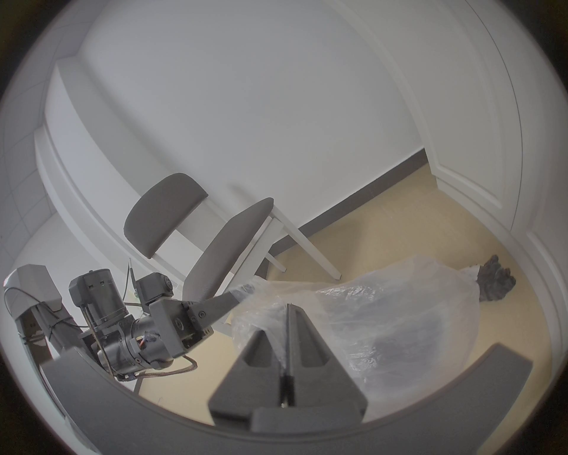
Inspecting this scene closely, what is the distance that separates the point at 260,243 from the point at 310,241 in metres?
0.56

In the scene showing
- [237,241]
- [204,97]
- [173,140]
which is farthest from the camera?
[173,140]

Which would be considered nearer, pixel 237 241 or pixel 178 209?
pixel 237 241

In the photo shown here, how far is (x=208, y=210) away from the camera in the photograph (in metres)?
0.86

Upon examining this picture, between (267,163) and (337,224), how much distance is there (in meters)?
0.50

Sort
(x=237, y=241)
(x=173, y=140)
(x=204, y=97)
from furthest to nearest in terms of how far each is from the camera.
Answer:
1. (x=173, y=140)
2. (x=204, y=97)
3. (x=237, y=241)

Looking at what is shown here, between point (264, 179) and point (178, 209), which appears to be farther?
point (264, 179)

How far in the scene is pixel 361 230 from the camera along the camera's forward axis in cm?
68.5

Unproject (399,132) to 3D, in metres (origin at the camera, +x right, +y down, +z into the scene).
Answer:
(0.551, -0.451, 0.544)

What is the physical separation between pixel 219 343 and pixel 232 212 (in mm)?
850

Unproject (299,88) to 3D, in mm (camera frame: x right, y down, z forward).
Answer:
(65, -585, 502)

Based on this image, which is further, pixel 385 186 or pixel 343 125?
pixel 385 186

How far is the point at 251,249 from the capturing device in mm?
397

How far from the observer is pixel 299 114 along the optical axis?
56.8 cm

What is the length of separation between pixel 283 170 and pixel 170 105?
706 millimetres

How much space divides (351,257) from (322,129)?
1.910 ft

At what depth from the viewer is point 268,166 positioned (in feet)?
2.37

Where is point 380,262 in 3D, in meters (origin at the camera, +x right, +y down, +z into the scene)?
(0.363, 0.130, 0.510)

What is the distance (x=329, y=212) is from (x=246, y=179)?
1.599 feet

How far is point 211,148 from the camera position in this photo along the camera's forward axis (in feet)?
2.24

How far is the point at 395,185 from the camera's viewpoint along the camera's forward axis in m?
0.69

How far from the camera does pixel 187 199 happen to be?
23.19 inches

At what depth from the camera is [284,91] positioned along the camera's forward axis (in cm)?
51.5
